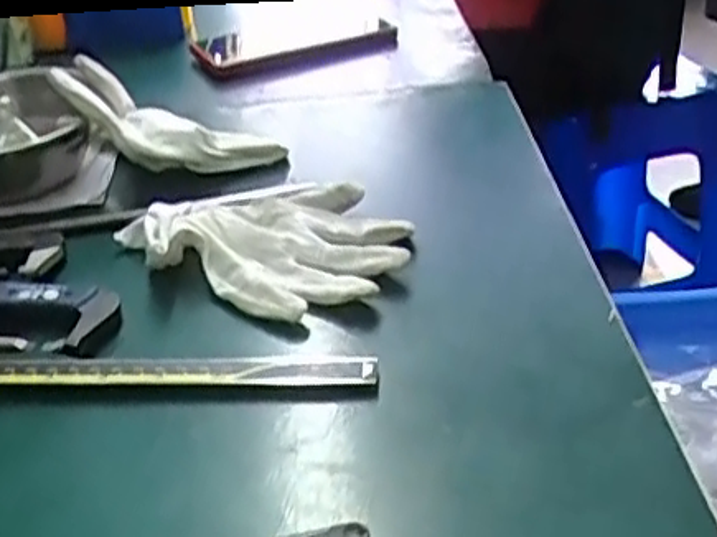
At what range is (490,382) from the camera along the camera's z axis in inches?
16.31

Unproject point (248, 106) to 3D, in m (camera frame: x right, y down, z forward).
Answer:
(-0.084, -0.124, 0.721)

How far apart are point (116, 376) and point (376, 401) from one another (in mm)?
114

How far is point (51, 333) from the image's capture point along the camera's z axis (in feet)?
1.412

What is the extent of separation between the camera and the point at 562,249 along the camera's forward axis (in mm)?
484

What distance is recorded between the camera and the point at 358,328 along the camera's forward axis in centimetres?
44.3

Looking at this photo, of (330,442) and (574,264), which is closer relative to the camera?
(330,442)

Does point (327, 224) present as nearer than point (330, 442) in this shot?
No

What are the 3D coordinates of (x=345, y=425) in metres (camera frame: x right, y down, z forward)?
(-0.005, 0.064, 0.382)

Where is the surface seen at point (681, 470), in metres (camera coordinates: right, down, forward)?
(0.117, 0.073, 0.345)

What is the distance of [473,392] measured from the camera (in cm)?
41.1

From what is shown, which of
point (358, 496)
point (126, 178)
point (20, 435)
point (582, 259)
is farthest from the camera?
point (126, 178)

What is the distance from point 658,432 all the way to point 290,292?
0.178 metres

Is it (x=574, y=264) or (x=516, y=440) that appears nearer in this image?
(x=516, y=440)

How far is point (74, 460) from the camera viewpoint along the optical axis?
1.250 ft

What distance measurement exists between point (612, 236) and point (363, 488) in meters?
1.162

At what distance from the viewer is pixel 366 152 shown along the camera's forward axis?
2.224 feet

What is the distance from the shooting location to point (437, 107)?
61.4 centimetres

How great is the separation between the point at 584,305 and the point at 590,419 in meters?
0.073

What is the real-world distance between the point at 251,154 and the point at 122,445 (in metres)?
0.228

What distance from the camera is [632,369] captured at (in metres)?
0.395

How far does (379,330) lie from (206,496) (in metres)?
0.123

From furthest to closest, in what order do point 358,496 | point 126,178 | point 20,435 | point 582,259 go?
1. point 126,178
2. point 582,259
3. point 20,435
4. point 358,496
